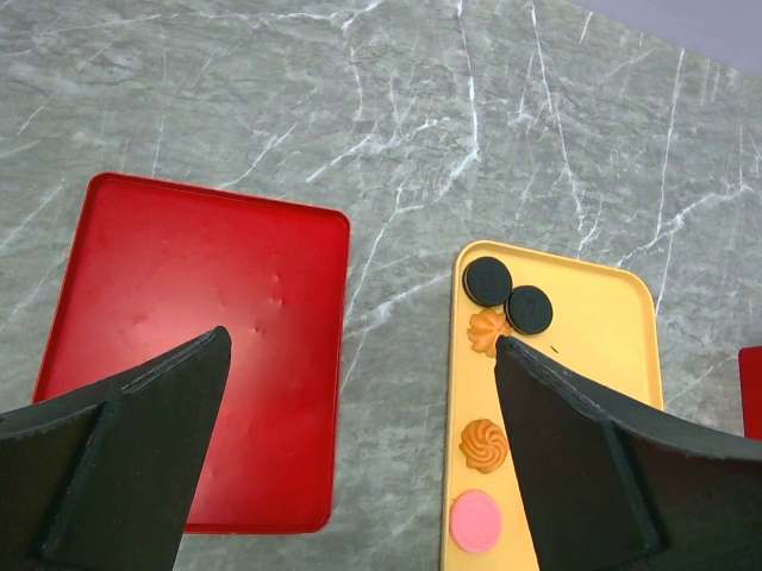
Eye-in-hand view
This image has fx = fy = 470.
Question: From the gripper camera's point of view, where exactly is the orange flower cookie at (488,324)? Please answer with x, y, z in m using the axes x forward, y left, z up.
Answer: 0.409, -0.096, -0.031

